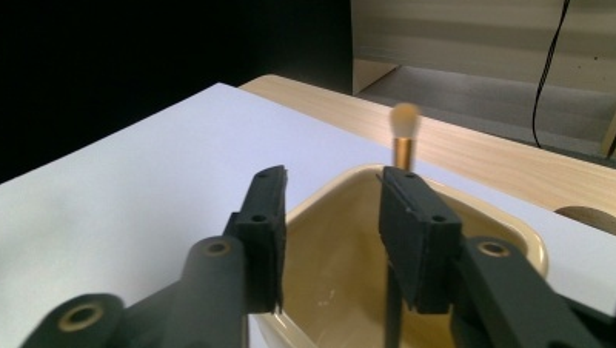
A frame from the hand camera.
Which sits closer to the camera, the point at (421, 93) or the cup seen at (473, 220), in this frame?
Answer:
the cup seen at (473, 220)
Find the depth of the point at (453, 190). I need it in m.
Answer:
0.128 m
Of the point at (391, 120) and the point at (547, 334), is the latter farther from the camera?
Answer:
no
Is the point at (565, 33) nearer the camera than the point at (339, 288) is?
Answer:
no
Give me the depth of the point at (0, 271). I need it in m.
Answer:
0.305 m
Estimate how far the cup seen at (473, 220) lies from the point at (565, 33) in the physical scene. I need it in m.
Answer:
1.271 m
